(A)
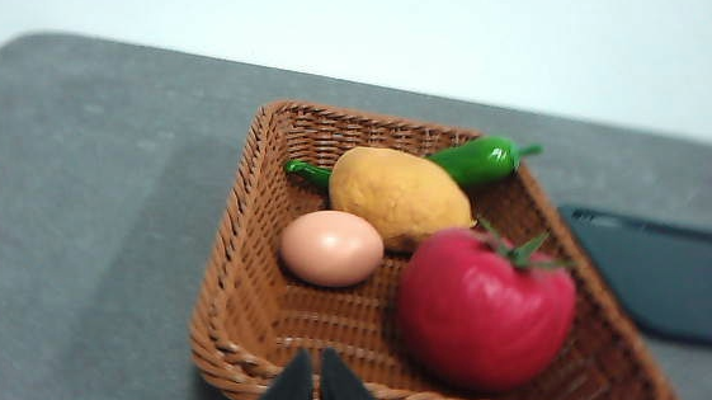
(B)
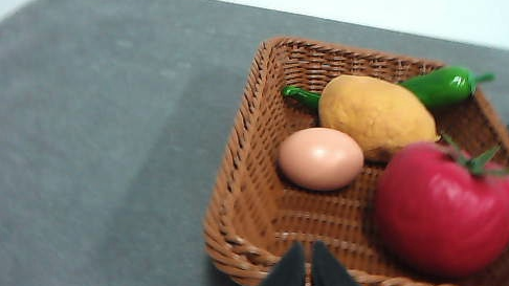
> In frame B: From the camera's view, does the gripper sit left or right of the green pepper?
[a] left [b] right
a
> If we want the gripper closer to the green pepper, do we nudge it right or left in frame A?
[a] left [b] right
b
